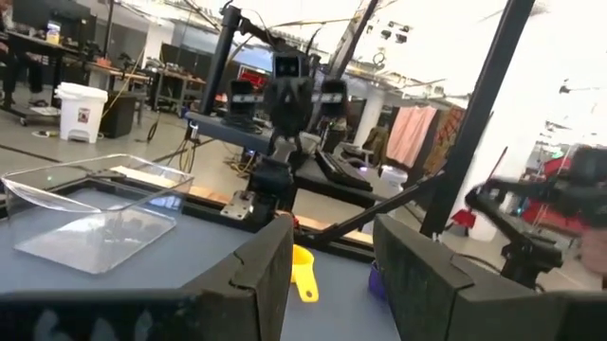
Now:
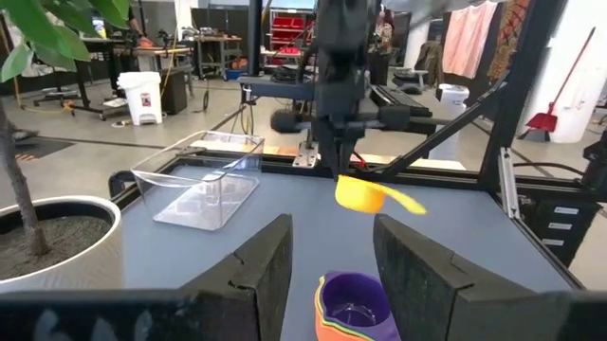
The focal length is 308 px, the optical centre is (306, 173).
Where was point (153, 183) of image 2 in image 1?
[29, 200]
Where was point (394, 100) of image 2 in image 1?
[339, 169]
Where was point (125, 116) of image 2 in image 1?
[53, 128]
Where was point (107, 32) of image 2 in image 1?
[61, 39]
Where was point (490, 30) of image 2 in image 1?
[429, 130]
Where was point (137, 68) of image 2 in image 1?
[86, 83]
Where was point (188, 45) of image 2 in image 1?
[148, 75]
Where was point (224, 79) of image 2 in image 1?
[178, 115]
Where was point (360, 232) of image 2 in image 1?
hidden
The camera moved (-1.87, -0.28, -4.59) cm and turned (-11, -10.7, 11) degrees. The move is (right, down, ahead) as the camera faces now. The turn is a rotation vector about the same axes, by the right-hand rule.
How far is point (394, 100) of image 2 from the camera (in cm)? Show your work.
Same point in image 1: (339, 169)
Lens distortion: small
Without the rotation = (339, 169) rotated by (11, 10.7, -11) degrees = (393, 95)
Shift in y = 95 − 100 = -5 px, too small to triangulate
Depth by eye ≈ 106.8 cm
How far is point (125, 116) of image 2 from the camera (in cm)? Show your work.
Same point in image 1: (53, 128)
Lens distortion: small
Without the rotation = (53, 128) rotated by (11, 10.7, -11) degrees = (123, 115)
Shift in x = 123 − 125 = -2 px, too small to triangulate
Depth by eye ≈ 386.5 cm
